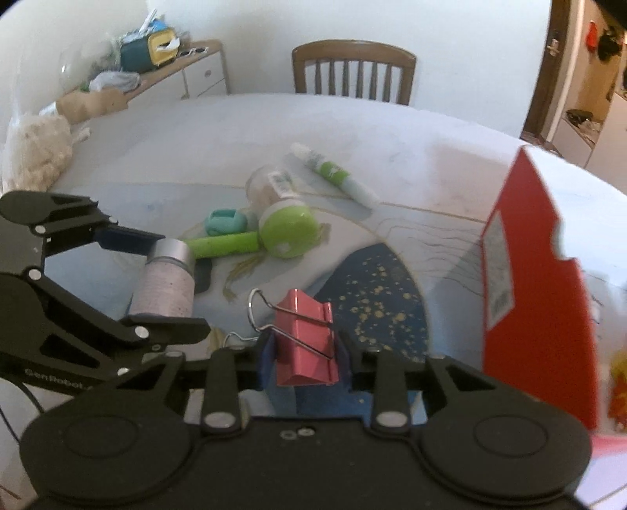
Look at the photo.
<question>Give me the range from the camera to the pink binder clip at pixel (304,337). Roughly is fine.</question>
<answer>14 cm</answer>
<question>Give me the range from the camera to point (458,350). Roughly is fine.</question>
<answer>19 cm</answer>
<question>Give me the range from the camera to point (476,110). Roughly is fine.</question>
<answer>91 cm</answer>
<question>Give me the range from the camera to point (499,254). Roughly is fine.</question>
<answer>20 cm</answer>
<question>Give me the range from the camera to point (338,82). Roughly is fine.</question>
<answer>97 cm</answer>
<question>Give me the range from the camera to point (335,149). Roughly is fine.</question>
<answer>35 cm</answer>
